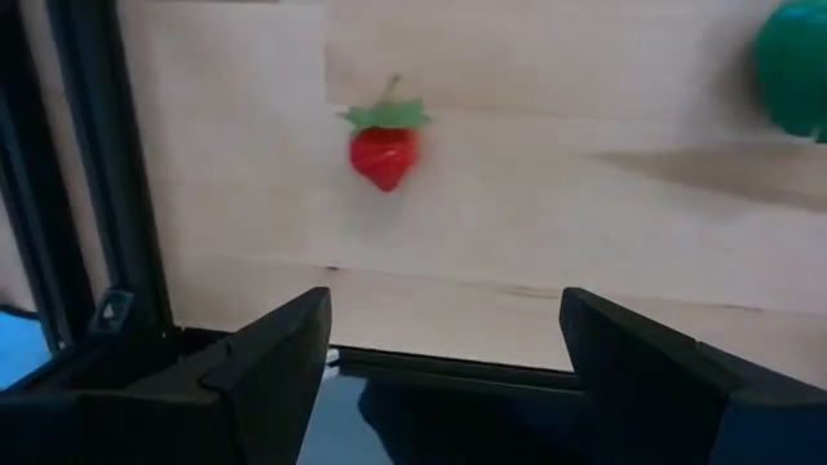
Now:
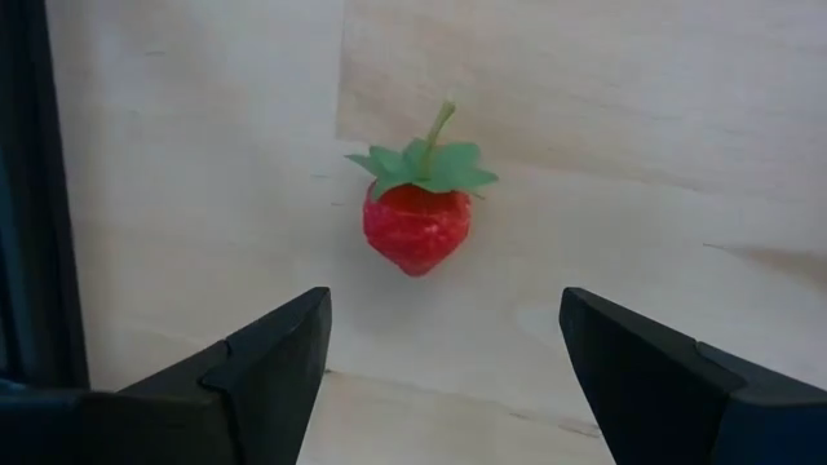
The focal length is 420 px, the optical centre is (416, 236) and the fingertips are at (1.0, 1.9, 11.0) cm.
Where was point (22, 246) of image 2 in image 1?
[123, 197]
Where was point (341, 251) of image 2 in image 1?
[334, 179]
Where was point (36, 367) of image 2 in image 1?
[138, 285]
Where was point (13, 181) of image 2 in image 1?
[114, 152]
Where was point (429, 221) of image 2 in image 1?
[388, 149]
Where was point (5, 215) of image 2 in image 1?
[111, 176]
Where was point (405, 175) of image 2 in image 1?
[371, 121]
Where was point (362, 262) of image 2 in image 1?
[349, 186]
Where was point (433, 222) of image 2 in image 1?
[391, 149]
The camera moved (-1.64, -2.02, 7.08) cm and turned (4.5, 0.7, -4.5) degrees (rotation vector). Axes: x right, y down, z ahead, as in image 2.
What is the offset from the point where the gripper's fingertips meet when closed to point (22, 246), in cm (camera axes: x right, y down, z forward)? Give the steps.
Same point in image 1: (123, 197)
Lens distortion: small
With the camera's turn undone = (123, 197) rotated by (-4.5, -0.7, 4.5) degrees = (120, 207)
Shift in x = 120 − 22 = 98 px
Pixels from centre = 120 − 416 = -296 px
Depth = (focal length × move right − pixels from centre × move ahead) / shift = (420 × (-1.64) − (-296) × 7.08) / 98 = (-688.8 − (-2095.68)) / 98 = 1406.88 / 98 = 14.4 cm
Right of the camera ≈ -13.7 cm
Down from the camera ≈ 0.3 cm
Offset = (right, down, depth) − fingertips = (-13.7, 0.3, 14.4) − (1.0, 1.9, 11.0) = (-14.7, -1.6, 3.4) cm
Between the fingers? no
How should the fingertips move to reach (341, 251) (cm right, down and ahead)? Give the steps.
Same point in image 1: (334, 179)
Lens distortion: small
With the camera's turn undone = (334, 179) rotated by (-4.5, -0.7, 4.5) degrees = (333, 206)
Shift in y = 206 − 251 = -45 px
Pixels from centre = 206 − 236 = -30 px
Depth = (focal length × move down − pixels from centre × move ahead) / shift = (420 × (-2.02) − (-30) × 7.08) / (-45) = (-848.4 − (-212.4)) / (-45) = -636 / (-45) = 14.1 cm
Right of the camera = (x − centre x) × depth / focal length = (341 − 416) × 14.1 / 420 = -2.5 cm
Down from the camera = (y − centre y) × depth / focal length = (251 − 236) × 14.1 / 420 = 0.5 cm
Offset = (right, down, depth) − fingertips = (-2.5, 0.5, 14.1) − (1.0, 1.9, 11.0) = (-3.5, -1.4, 3.1) cm
Between the fingers? no
